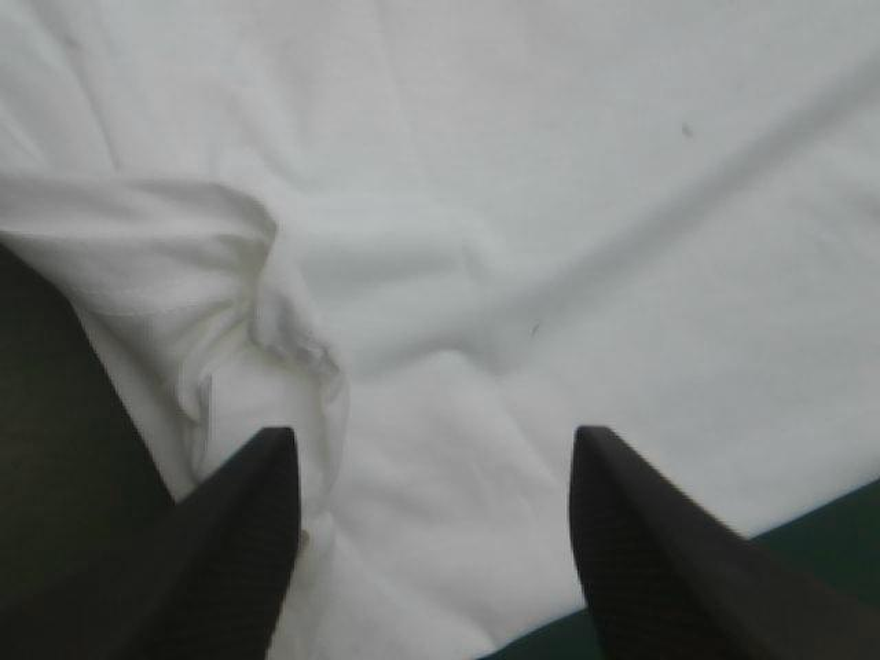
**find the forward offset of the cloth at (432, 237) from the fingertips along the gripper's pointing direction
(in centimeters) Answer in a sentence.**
The along-axis distance from the fingertips to the cloth at (432, 237) works out to 9.8 cm.

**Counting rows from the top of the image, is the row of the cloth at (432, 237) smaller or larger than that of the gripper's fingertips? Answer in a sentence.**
The row number is smaller for the cloth at (432, 237).

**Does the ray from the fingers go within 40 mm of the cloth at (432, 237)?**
yep

